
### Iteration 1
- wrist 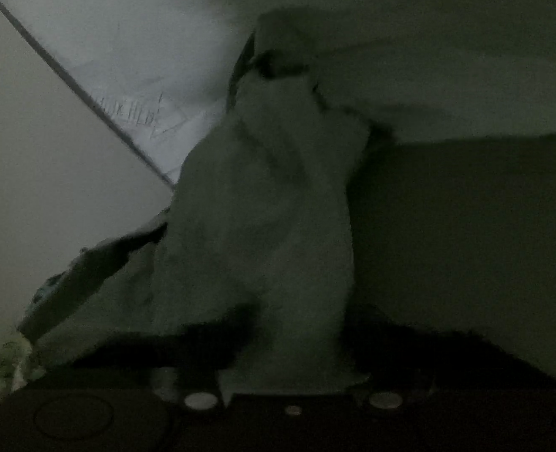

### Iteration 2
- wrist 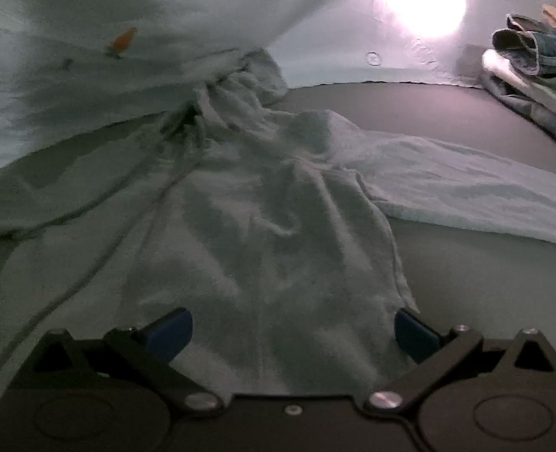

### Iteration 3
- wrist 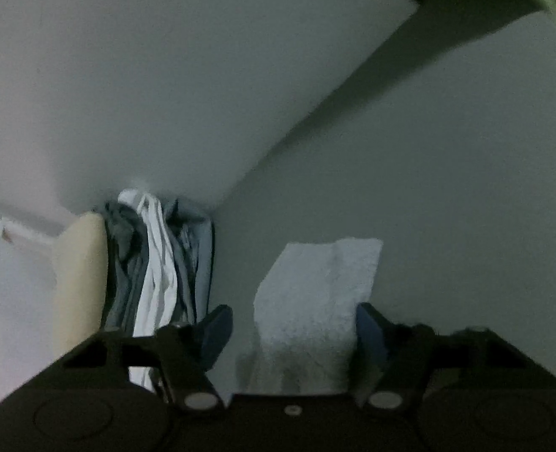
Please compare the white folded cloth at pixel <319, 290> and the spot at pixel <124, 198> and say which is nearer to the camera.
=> the white folded cloth at pixel <319, 290>
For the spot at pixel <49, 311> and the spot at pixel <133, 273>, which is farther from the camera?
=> the spot at pixel <49, 311>
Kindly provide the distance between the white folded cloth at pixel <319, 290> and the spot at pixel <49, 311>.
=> 61.8 cm
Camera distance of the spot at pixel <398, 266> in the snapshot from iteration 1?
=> 16.9 cm
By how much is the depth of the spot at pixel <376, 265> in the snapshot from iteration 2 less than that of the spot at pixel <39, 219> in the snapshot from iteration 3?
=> 31.5 cm
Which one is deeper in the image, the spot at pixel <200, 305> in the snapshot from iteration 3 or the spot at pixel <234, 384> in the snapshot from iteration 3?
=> the spot at pixel <200, 305> in the snapshot from iteration 3
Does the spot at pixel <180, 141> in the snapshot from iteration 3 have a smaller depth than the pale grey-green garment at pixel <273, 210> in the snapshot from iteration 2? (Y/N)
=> N
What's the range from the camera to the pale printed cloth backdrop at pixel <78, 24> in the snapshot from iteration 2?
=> 39.3 cm
